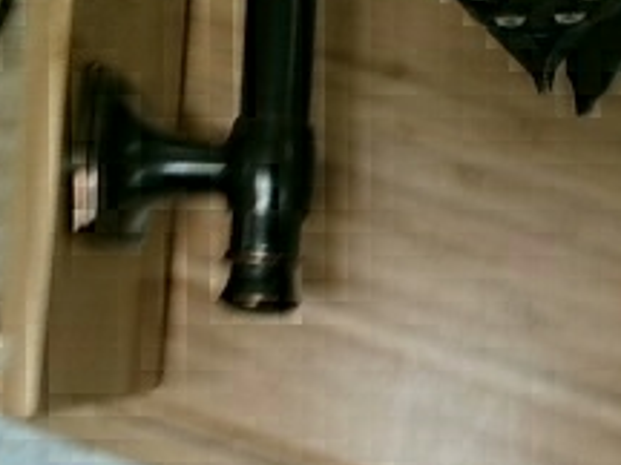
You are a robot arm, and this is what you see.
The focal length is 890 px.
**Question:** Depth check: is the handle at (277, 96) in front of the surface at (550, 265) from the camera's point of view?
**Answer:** yes

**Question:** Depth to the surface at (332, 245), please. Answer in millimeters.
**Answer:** The depth is 335 millimeters.

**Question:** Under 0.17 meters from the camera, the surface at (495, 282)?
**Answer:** no

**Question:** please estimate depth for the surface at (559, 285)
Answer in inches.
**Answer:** I'd say 12.5 inches.

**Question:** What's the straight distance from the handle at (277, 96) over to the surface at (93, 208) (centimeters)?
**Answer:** ~6.2 centimeters

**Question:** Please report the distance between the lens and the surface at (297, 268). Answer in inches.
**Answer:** It's roughly 10.6 inches from the lens.

